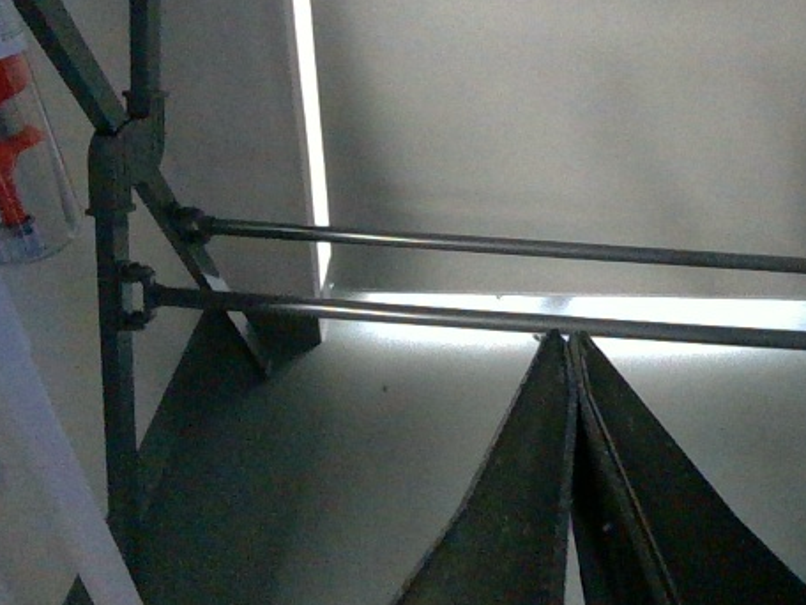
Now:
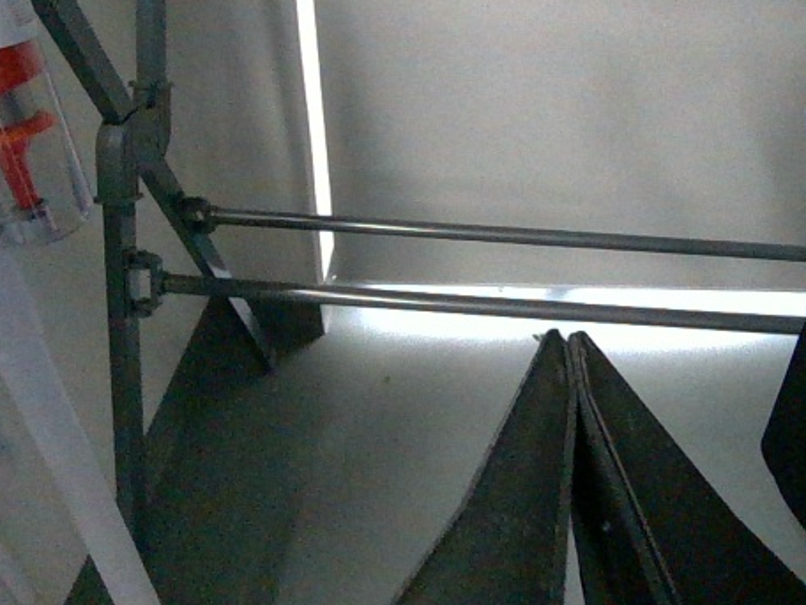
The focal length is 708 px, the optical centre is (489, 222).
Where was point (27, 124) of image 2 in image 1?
[14, 140]
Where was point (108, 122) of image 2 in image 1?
[100, 133]
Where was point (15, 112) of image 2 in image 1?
[1, 127]
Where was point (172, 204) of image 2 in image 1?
[166, 215]
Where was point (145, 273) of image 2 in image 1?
[138, 285]
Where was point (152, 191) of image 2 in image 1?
[146, 202]
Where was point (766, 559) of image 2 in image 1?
on the gripper
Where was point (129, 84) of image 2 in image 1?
[123, 93]
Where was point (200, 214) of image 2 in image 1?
[195, 225]
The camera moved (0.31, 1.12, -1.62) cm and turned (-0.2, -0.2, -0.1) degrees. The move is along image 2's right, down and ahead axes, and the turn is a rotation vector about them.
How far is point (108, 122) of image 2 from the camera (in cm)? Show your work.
Same point in image 1: (100, 133)
Lens distortion: small
Without the rotation = (100, 133) rotated by (0.2, 0.2, 0.1) degrees = (103, 130)
Parallax in y = 130 - 122 = 8 px, too small to triangulate
Depth ≈ 84.2 cm
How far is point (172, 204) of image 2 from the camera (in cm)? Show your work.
Same point in image 1: (166, 215)
Lens distortion: small
Without the rotation = (166, 215) rotated by (0.2, 0.2, 0.1) degrees = (169, 212)
Parallax in y = 212 - 204 = 8 px, too small to triangulate
Depth ≈ 107.0 cm
